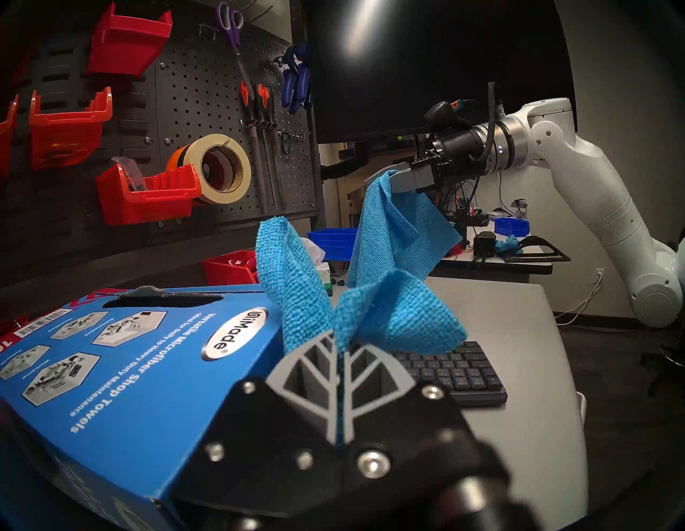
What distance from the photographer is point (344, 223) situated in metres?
1.155

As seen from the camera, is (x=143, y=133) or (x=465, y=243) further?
(x=465, y=243)

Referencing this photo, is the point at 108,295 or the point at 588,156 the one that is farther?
the point at 588,156

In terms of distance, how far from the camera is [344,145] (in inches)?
39.87

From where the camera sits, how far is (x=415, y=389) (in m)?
0.077

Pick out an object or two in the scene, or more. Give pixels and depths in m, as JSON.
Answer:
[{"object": "towel", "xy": [400, 318], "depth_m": 0.119}]

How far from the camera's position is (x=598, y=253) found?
173.8 cm

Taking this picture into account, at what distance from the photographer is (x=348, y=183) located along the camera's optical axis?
1.088 meters

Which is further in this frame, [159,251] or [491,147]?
[159,251]

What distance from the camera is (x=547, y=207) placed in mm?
1849

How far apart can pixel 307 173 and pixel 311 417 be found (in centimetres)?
78.7

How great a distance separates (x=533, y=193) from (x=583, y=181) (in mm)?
2008

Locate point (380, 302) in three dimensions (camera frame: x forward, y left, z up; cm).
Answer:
(12.3, -1.9, -1.7)

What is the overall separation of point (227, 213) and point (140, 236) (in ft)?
0.624

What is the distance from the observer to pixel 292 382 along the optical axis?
89 millimetres

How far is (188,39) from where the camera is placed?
0.425 meters

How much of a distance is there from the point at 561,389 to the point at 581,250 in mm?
2250

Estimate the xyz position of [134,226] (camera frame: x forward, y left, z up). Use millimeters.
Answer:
(402, 355, 69)
